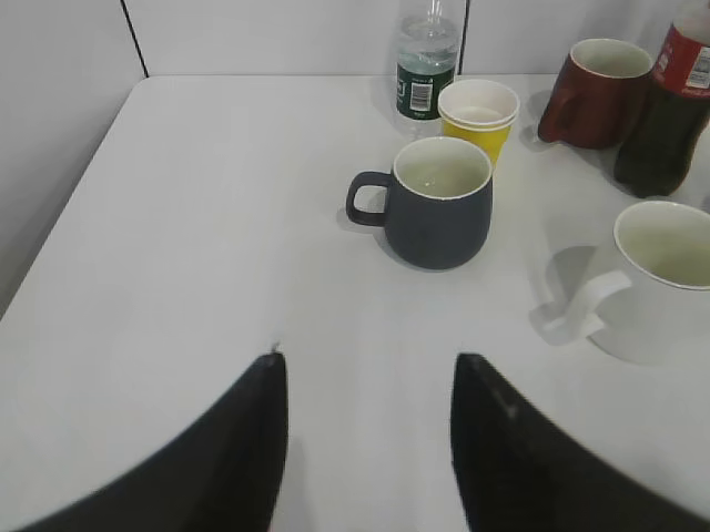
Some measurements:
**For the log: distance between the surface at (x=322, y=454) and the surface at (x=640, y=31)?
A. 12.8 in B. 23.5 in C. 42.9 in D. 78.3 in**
B.

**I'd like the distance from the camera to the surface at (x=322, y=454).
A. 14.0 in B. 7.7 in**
A.

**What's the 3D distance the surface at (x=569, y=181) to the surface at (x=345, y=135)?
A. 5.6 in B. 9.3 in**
B.

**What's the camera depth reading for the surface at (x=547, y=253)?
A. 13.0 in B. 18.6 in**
B.

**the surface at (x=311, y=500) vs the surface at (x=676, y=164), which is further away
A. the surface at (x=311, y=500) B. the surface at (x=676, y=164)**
B.

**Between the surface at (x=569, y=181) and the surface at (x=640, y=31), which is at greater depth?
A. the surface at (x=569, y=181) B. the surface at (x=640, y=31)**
B.

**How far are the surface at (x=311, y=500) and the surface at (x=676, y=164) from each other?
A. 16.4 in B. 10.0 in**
A.

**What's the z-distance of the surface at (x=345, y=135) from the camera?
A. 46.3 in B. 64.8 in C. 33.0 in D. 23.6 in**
D.

